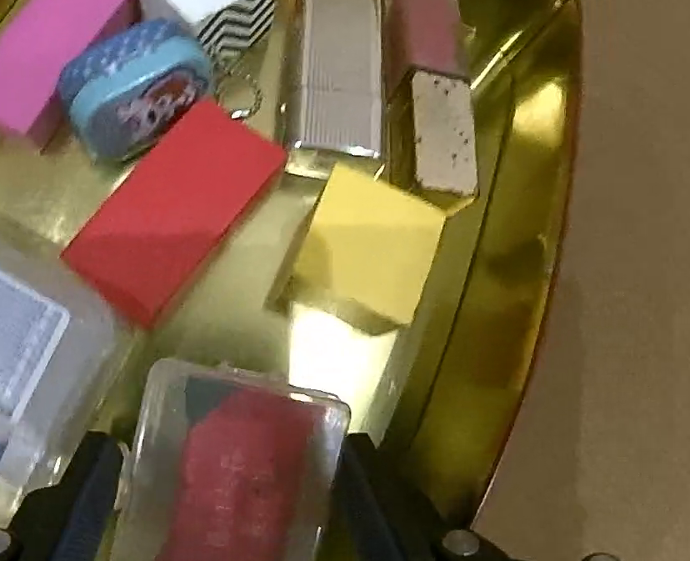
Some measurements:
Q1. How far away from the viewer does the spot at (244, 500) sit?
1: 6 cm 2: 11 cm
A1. 2

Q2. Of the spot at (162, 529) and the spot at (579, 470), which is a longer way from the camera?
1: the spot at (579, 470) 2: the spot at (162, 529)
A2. 1

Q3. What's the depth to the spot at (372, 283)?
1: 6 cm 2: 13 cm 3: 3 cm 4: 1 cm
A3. 2

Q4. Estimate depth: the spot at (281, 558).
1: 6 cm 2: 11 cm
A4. 2

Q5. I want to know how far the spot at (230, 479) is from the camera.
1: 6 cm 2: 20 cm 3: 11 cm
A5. 3

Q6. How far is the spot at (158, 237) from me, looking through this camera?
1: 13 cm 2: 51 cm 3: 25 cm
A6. 1

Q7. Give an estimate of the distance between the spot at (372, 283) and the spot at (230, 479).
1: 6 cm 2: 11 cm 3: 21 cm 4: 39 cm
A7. 1

